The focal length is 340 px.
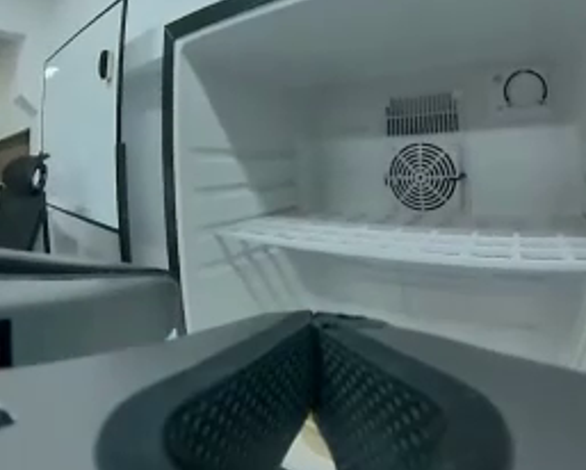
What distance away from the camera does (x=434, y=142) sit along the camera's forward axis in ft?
1.212

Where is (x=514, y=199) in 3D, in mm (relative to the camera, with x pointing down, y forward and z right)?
(-28, 333, 238)

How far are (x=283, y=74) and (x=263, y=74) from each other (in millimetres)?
26

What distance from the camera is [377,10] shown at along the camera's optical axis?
0.747 ft

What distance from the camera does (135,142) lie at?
119.6 cm

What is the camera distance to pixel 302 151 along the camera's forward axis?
0.475 m

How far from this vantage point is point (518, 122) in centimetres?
31.1

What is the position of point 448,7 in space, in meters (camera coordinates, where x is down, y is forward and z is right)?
(-0.171, 0.212, 0.122)

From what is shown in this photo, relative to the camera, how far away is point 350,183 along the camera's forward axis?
0.446m

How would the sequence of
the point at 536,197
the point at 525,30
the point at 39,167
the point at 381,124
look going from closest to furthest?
the point at 525,30 < the point at 536,197 < the point at 381,124 < the point at 39,167

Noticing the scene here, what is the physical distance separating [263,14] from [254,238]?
0.669ft

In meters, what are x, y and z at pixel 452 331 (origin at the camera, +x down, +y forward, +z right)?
(0.128, 0.416, 0.195)

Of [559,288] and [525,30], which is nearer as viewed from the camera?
[525,30]

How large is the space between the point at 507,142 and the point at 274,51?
0.270 meters

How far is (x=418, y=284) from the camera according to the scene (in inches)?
16.82

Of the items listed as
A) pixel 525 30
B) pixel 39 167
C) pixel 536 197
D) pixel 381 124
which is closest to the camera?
pixel 525 30

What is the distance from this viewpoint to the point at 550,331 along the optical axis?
1.117 feet

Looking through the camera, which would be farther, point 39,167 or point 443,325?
point 39,167

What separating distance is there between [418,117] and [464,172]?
0.084 m

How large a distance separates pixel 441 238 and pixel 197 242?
0.237m

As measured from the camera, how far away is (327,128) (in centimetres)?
44.9

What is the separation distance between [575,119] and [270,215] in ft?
1.210
